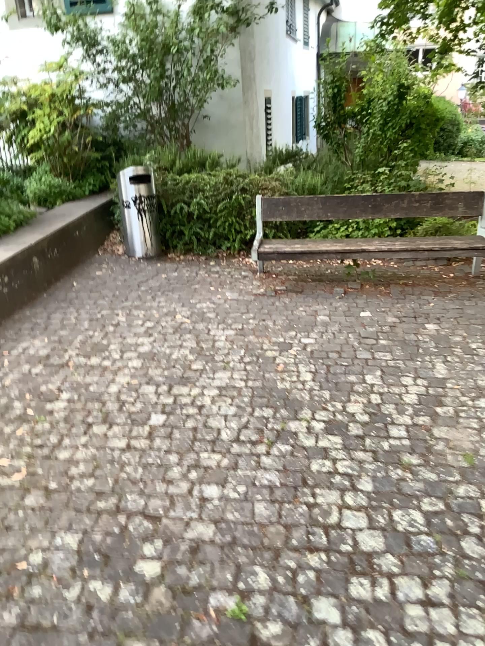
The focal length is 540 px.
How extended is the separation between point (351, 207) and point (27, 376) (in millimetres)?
3061

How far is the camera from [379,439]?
251 centimetres

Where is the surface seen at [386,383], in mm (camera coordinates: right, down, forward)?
(799, 349, 3004)

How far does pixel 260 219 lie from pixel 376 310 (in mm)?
1375

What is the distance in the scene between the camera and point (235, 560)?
1850mm

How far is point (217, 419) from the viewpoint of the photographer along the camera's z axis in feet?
8.89

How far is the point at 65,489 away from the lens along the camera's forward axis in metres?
2.22

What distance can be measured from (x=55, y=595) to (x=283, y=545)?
0.77 metres

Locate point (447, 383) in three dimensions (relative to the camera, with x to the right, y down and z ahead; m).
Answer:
(1.13, 0.35, 2.98)

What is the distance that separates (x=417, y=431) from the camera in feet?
8.39

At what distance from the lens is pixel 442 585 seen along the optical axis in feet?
5.67

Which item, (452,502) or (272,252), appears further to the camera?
(272,252)

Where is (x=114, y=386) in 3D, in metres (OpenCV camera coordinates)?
(-0.74, 0.37, 3.05)

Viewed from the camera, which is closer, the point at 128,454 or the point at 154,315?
the point at 128,454

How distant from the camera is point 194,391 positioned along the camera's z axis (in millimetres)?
2979

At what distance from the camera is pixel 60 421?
8.91 ft

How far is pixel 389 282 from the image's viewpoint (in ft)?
15.1

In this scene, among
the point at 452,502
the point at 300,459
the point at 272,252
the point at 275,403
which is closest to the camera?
the point at 452,502

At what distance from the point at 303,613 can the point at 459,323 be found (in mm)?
2649

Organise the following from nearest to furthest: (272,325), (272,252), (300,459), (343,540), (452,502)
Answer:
(343,540) → (452,502) → (300,459) → (272,325) → (272,252)

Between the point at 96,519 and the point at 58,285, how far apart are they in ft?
10.3

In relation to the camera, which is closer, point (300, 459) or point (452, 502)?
point (452, 502)

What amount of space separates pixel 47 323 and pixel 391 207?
3.03m
